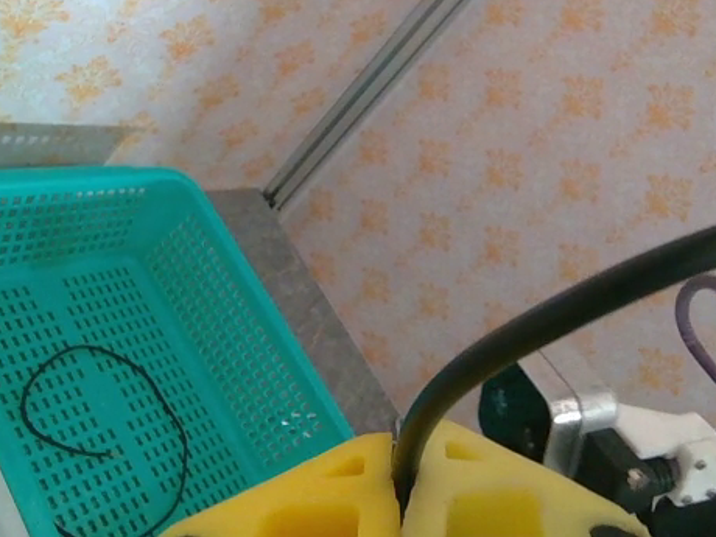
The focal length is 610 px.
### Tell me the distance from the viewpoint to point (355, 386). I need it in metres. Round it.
about 0.76 metres

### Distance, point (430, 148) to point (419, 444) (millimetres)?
about 718 millimetres

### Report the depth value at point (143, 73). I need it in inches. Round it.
about 23 inches

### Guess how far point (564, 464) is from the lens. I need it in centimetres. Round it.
about 18 centimetres

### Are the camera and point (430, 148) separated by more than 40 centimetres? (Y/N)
Y

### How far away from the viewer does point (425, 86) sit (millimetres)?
about 753 millimetres

